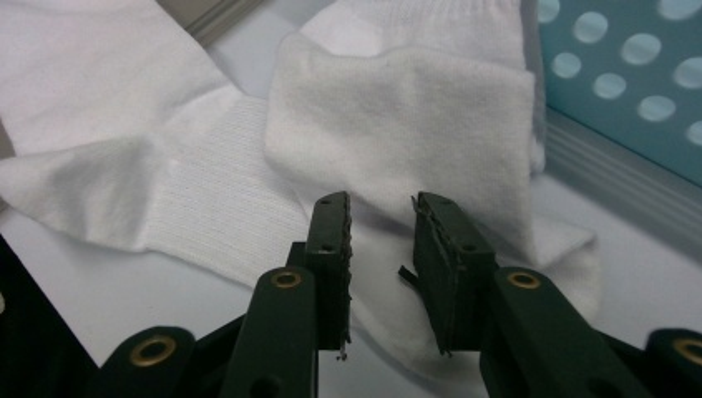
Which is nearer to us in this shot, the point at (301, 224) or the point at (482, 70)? The point at (482, 70).
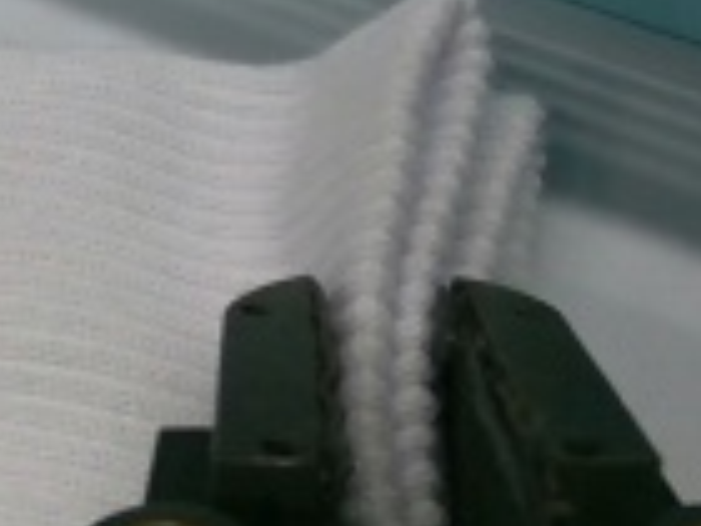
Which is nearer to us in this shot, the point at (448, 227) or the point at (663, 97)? The point at (448, 227).
